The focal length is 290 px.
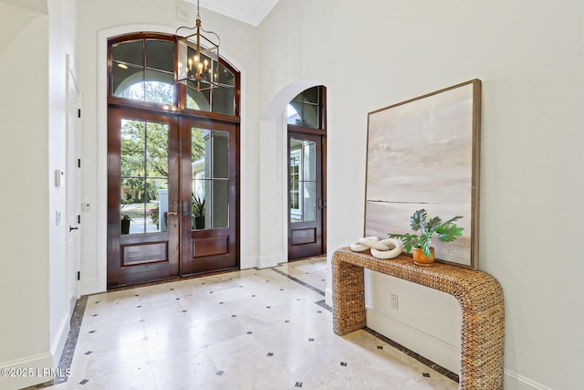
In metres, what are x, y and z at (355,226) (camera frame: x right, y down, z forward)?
(0.66, 0.32, 3.00)

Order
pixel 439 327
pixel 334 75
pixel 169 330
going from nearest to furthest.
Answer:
pixel 439 327 → pixel 169 330 → pixel 334 75

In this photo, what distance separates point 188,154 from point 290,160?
1.86 m

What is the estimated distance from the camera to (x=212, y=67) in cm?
276

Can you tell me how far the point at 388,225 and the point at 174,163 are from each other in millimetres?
3167

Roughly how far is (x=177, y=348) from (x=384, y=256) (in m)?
1.88

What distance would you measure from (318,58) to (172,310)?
133 inches

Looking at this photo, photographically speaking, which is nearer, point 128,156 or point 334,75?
point 334,75

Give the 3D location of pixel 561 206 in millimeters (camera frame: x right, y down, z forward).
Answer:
(1515, 67, 1608)

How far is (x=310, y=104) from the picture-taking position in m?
5.61

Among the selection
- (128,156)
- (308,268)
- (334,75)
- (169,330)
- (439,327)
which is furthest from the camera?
(308,268)

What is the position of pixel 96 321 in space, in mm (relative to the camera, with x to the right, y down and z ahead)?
(-1970, 1276, 2881)

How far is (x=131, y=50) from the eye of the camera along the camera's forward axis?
4.04 m

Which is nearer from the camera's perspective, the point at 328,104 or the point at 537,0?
the point at 537,0

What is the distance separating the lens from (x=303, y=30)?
3779 mm

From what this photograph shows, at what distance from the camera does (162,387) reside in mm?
1938

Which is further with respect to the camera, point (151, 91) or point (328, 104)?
point (151, 91)

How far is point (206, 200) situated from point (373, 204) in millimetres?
2791

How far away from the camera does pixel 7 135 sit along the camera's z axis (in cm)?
195

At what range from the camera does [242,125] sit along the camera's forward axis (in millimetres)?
4758

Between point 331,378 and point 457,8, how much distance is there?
281 centimetres

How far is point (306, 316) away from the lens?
3033 mm

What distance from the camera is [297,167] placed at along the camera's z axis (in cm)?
547
